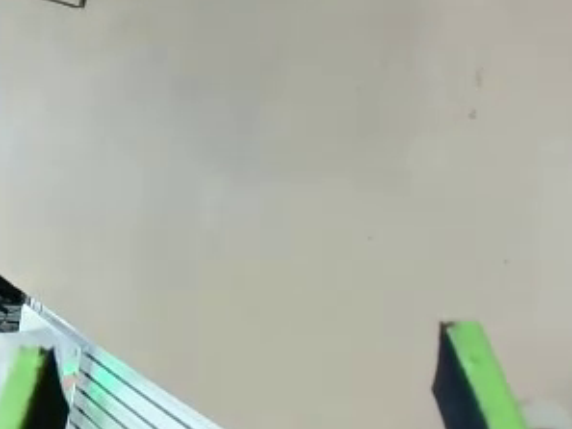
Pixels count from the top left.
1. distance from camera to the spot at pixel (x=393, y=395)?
Estimated at 43.1cm.
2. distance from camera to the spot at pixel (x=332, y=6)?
Estimated at 49.6cm.
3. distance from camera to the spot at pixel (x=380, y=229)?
Estimated at 45.4cm.
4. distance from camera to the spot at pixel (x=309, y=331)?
Estimated at 49.0cm.
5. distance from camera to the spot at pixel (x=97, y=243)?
Estimated at 71.6cm.
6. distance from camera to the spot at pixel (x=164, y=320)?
Estimated at 62.0cm.
